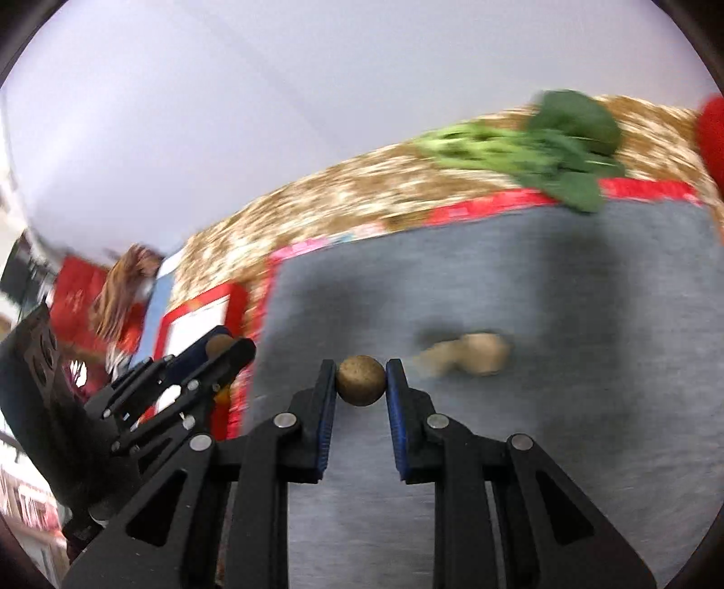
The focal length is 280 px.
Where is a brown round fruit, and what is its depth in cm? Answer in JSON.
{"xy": [360, 375], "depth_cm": 10.7}
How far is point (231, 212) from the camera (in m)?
0.447
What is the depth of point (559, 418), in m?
0.116
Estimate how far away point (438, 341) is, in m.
0.174
